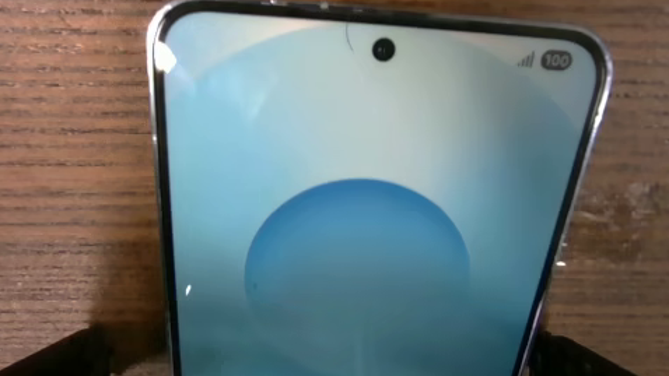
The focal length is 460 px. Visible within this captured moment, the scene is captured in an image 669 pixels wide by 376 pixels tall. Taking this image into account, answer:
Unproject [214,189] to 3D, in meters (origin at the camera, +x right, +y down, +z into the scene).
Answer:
(-0.020, 0.000, 0.076)

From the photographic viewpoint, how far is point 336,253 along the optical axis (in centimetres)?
8.1

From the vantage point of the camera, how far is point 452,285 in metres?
0.084

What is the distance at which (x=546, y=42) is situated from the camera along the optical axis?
0.070 metres

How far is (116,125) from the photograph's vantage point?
0.260ft

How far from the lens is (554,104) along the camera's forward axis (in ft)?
0.239

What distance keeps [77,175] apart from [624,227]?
0.105 meters

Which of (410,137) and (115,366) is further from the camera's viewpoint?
(115,366)

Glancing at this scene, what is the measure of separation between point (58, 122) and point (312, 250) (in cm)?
5.0

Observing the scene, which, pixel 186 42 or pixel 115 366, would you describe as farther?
pixel 115 366

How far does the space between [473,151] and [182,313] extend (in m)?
0.060

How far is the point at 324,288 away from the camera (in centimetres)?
8.3

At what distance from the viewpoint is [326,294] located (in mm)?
83

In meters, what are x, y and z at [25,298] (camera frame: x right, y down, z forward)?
(-0.063, 0.023, 0.091)

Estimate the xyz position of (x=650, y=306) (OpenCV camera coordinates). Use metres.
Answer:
(0.068, 0.026, 0.097)

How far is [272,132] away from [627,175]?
0.221 feet

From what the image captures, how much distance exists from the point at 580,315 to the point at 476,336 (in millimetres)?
27

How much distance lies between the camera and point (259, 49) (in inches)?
2.70

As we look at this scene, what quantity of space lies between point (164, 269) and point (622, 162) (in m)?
0.088

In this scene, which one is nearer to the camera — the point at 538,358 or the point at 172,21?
the point at 172,21

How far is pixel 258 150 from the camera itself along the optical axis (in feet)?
0.242
